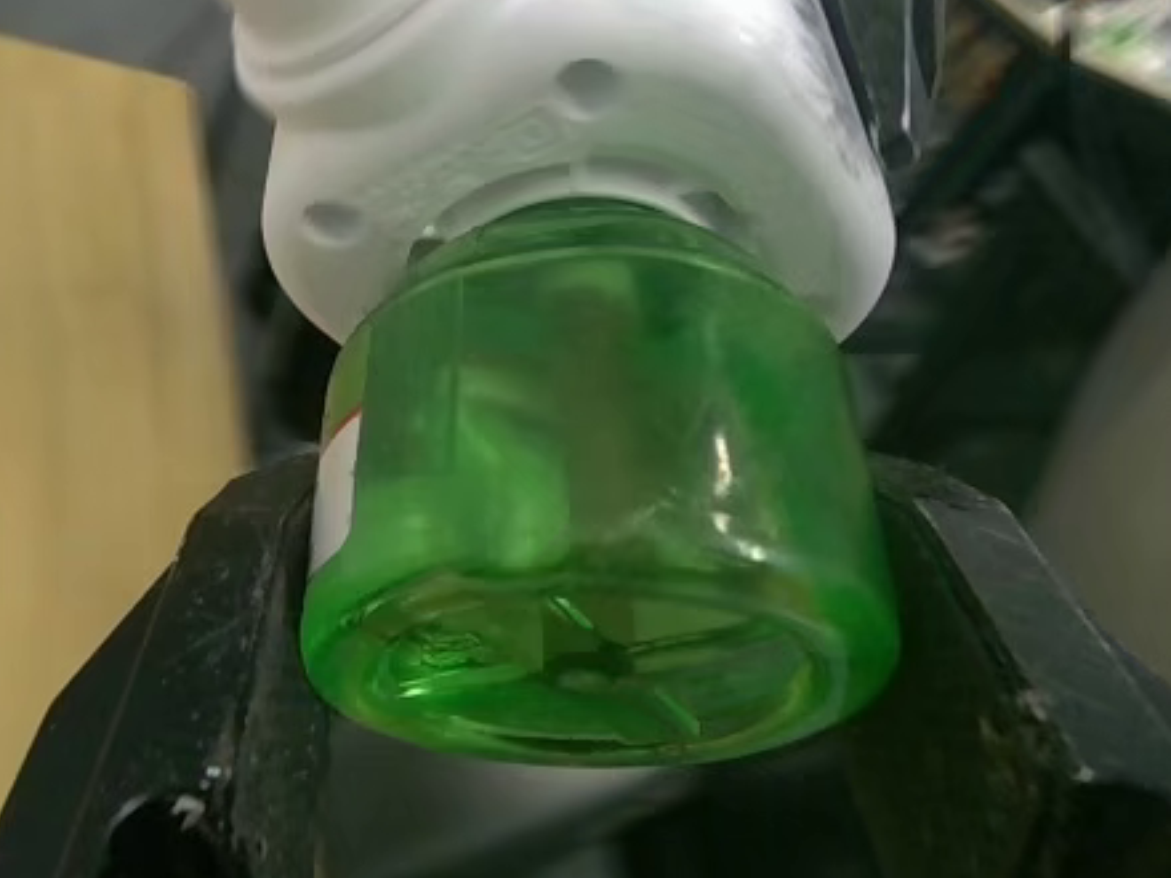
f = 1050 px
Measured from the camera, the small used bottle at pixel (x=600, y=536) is 6.2 centimeters away.
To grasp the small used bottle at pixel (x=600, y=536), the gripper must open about 3.8 centimeters.
